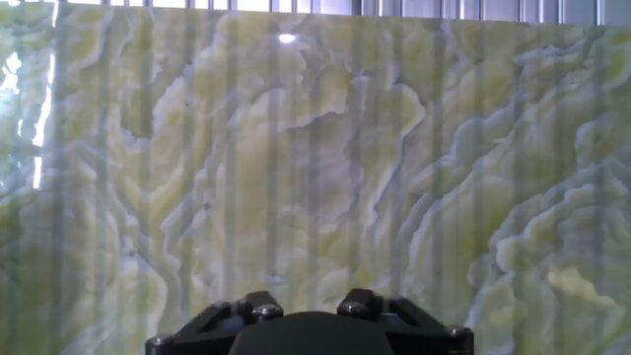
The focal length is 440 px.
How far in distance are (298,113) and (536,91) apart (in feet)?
0.768

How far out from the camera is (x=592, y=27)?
441mm

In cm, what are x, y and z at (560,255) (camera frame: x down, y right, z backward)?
(8.0, 23.6, -43.6)

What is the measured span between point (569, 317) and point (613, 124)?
0.193 metres

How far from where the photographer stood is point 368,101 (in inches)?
16.92

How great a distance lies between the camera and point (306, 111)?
42.7 cm

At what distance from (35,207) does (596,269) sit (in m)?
0.539

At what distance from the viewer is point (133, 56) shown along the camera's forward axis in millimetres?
421

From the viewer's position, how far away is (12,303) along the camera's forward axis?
413 mm

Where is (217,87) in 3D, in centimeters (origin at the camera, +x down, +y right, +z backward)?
(-8.2, -9.6, -42.4)

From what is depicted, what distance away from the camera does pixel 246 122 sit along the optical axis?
1.394 feet

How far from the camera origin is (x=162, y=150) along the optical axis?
0.421 metres

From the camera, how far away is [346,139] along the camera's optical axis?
1.405 feet

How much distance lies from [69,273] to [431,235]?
1.123 ft

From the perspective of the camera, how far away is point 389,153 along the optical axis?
0.430 m

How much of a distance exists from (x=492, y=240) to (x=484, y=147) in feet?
0.296

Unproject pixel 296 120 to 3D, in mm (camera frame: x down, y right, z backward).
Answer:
(-51, -21, -427)

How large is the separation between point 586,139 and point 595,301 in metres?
0.158
